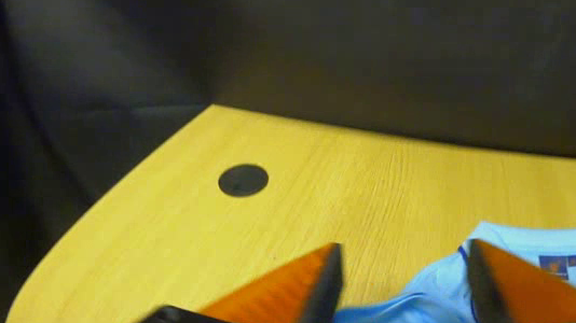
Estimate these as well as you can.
Question: How much distance separates the camera from the wooden table at [201, 230], in inches? Tell me briefly.
Answer: It's roughly 11.7 in from the lens.

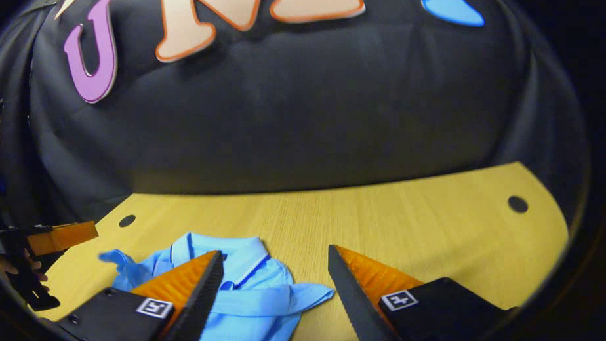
Question: How much distance separates the camera from the table at [411, 229], in inches? Tell me briefly.
Answer: It's roughly 9.8 in from the lens.

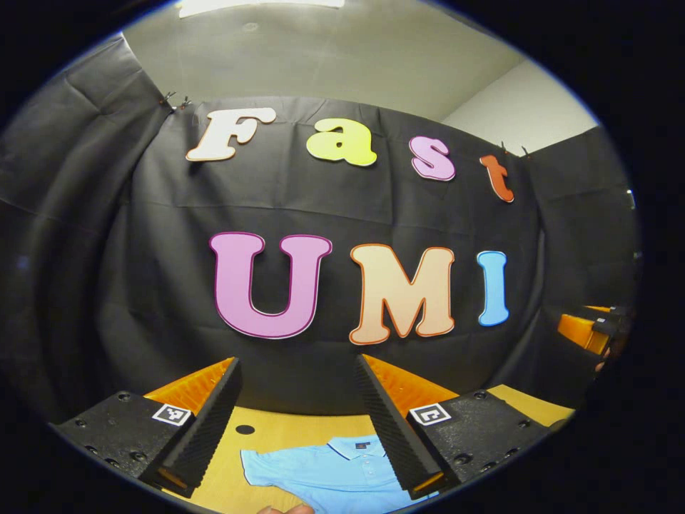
Question: How much distance separates the camera from the spot at pixel [340, 338], in inches? Tell me briefly.
Answer: It's roughly 21.7 in from the lens.

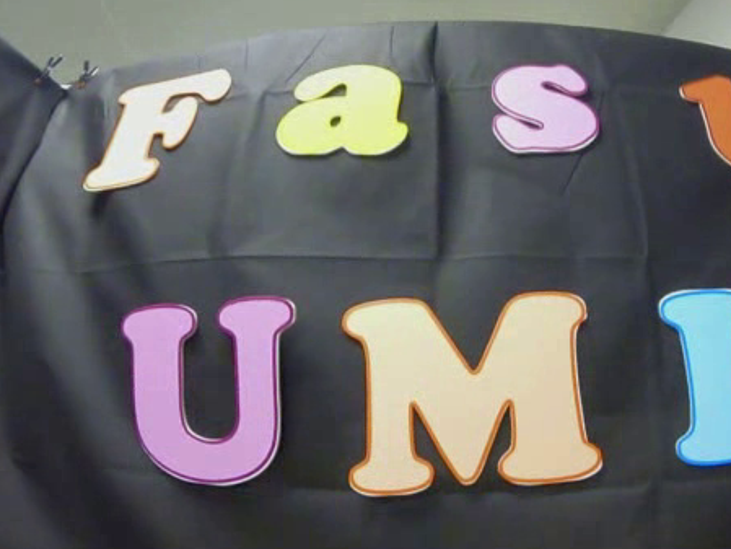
Question: How much distance separates the camera from the black cloth wall at [440, 548], in inches? Tell me briefly.
Answer: It's roughly 23.7 in from the lens.

